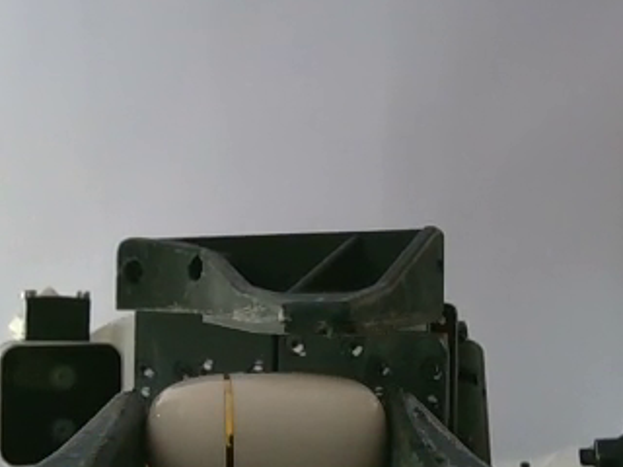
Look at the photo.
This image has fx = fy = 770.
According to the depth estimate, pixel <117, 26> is 0.741 m from the camera.
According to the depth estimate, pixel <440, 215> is 0.793 m from the camera.
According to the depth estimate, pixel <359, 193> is 0.788 m from the camera.
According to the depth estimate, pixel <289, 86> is 0.754 m from the camera.
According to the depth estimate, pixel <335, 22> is 0.732 m from the camera.
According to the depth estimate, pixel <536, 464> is 0.536 m from the camera.
